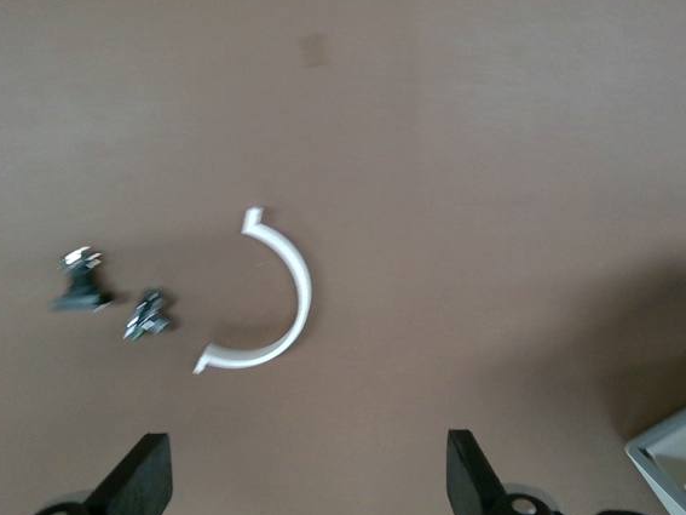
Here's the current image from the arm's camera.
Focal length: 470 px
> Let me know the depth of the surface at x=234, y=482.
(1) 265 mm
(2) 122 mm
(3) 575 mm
(3)
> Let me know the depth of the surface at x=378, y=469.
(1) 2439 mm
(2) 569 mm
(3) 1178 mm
(2)
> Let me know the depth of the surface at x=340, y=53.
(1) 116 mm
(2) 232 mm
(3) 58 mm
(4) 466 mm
(4)
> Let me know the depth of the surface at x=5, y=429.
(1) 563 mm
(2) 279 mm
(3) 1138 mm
(1)
